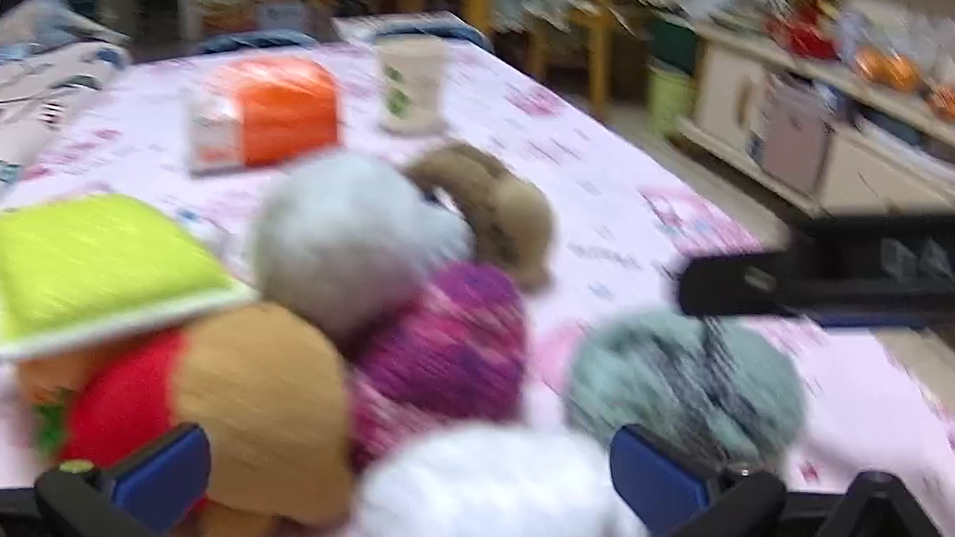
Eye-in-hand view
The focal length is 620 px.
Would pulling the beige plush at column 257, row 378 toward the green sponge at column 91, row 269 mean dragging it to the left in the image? yes
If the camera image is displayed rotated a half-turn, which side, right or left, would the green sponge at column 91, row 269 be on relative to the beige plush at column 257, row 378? right
